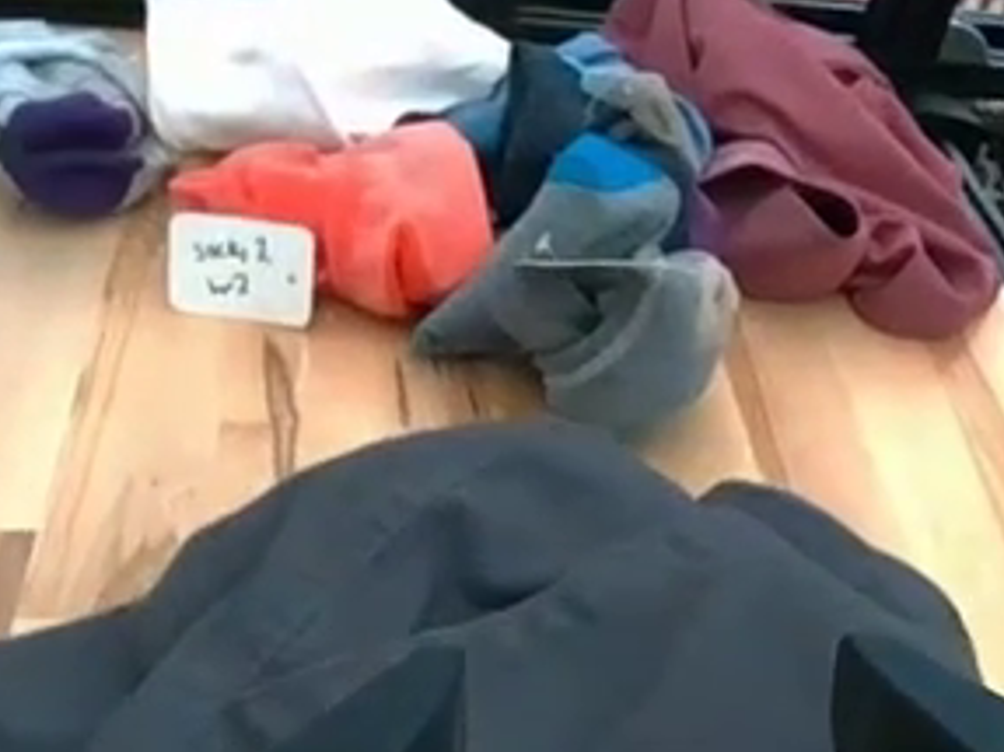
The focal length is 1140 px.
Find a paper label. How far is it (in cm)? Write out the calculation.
Location: (243, 271)
Edges: (168, 260), (317, 279)
Span in the image = √((317 - 168)² + (279 - 260)²) = 150 px
Physical span ≈ 5.3 cm
Depth = focal length × physical span / span in the image = 1140 × 5.3 / 150 = 40.3 cm
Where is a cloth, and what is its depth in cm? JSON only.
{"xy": [585, 662], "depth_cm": 27.2}
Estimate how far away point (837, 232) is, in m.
0.44
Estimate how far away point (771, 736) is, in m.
0.26
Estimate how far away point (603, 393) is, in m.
0.37
